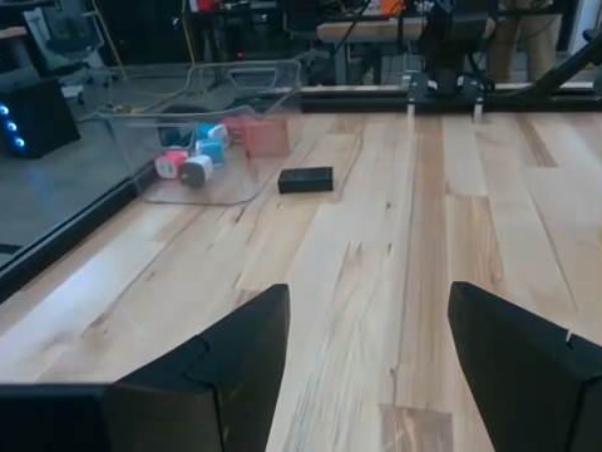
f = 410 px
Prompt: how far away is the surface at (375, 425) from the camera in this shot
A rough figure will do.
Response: Approximately 22 centimetres

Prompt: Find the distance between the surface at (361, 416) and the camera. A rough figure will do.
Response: Approximately 23 centimetres

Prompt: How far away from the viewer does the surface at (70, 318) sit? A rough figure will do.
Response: Approximately 33 centimetres

